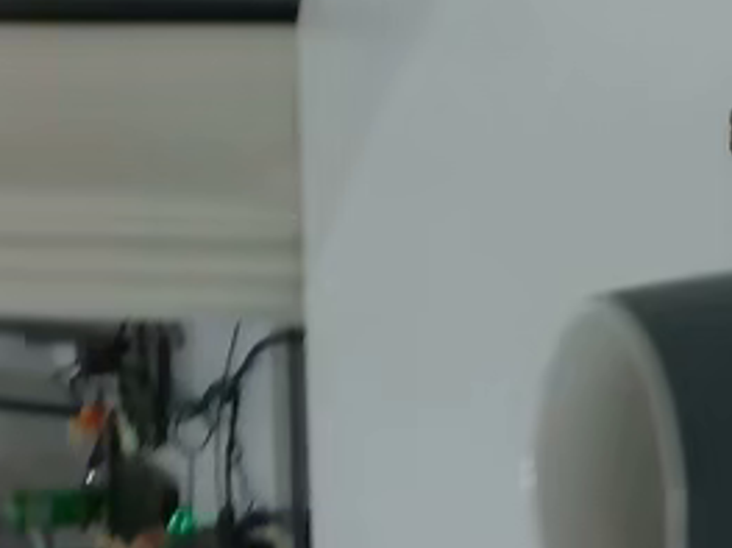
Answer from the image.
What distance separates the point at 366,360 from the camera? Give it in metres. around 0.830 metres
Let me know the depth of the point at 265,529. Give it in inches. around 55.3 inches
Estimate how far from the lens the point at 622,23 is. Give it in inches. around 20.9 inches
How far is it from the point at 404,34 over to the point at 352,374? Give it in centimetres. around 18.9 centimetres
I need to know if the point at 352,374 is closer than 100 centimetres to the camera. yep
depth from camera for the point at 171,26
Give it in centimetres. around 95.3 centimetres
